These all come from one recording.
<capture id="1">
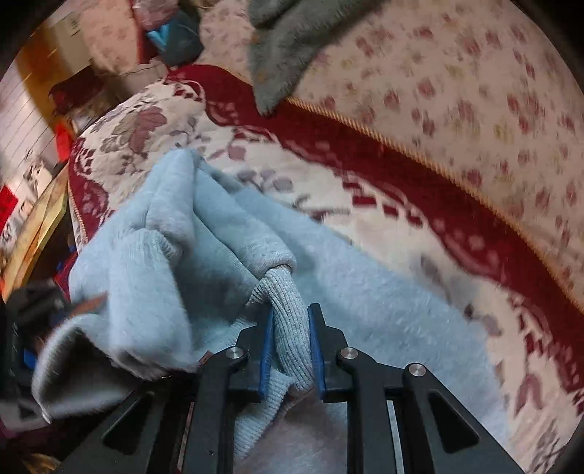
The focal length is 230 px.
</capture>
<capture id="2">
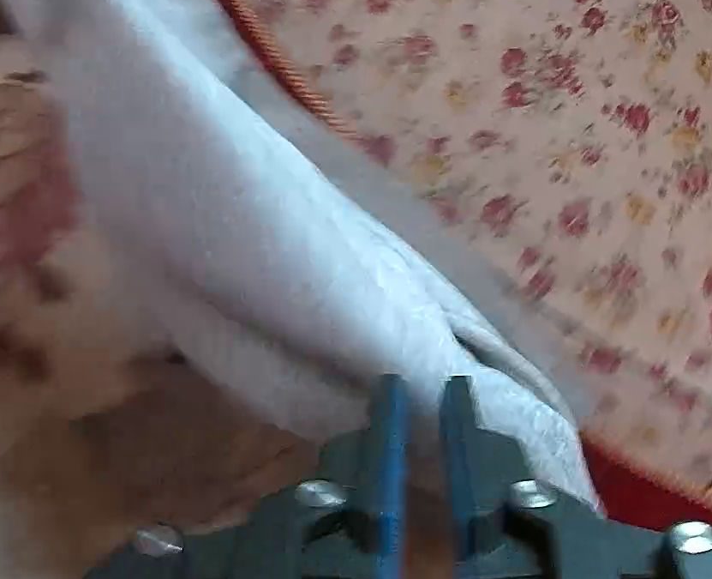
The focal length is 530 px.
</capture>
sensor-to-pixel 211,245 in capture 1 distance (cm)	11.7
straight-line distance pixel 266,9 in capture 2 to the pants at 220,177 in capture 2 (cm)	43.1
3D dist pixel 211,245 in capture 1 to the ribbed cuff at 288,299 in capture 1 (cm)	5.0
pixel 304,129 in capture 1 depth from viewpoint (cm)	35.2
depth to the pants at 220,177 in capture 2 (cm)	12.7
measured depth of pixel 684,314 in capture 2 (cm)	38.4
